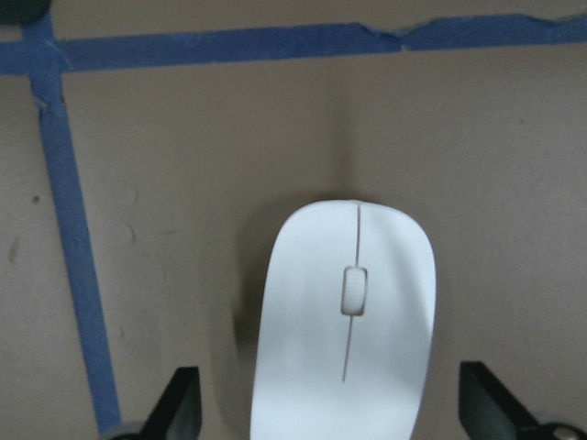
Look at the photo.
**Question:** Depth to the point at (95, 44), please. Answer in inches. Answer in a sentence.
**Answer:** From where the picture was taken, the point at (95, 44) is about 5.3 inches away.

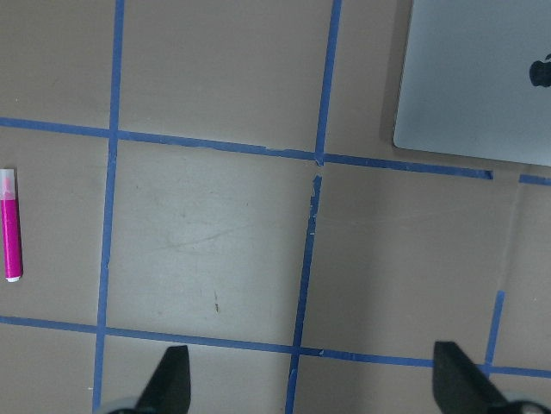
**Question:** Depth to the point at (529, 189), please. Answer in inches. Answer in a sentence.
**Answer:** From where the picture was taken, the point at (529, 189) is about 18.5 inches away.

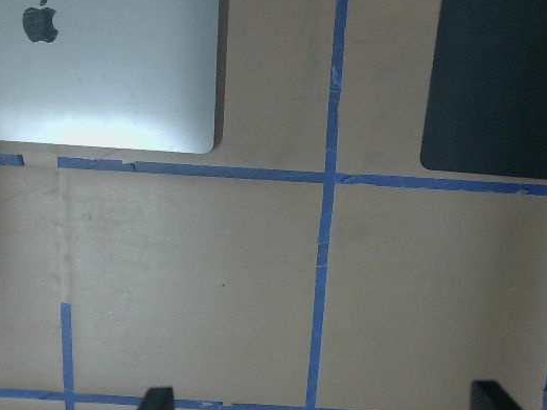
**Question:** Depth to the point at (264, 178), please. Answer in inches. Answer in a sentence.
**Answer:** From where the picture was taken, the point at (264, 178) is about 17.6 inches away.

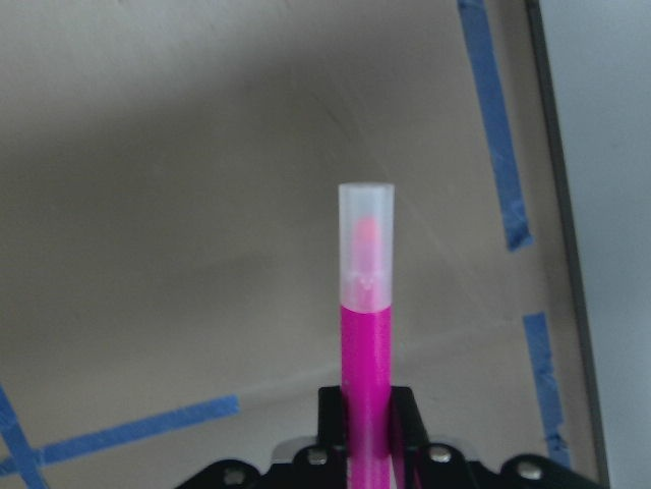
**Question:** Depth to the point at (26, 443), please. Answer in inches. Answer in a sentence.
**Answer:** From where the picture was taken, the point at (26, 443) is about 8.3 inches away.

